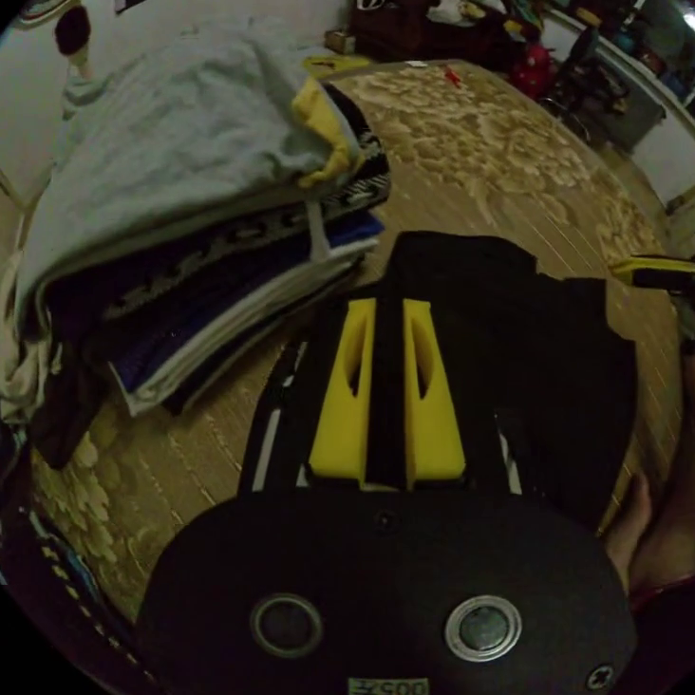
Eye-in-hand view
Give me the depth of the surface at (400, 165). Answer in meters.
0.439 meters

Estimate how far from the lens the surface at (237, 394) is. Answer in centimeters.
33.5 centimeters

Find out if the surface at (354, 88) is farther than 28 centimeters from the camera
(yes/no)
yes

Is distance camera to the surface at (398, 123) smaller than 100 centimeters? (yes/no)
yes

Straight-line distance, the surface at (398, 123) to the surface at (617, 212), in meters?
0.701 meters

